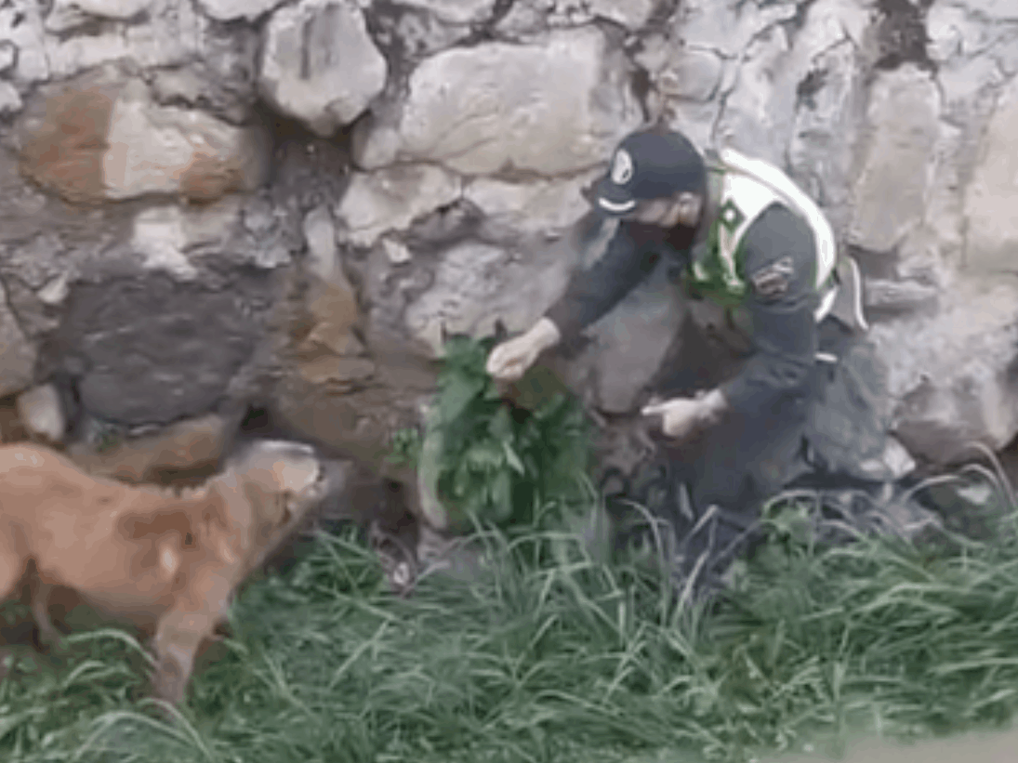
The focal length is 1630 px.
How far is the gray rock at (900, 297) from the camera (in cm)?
384.4
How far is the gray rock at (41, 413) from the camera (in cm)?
395.7
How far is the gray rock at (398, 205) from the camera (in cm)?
378.3
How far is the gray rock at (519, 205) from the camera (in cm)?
376.8
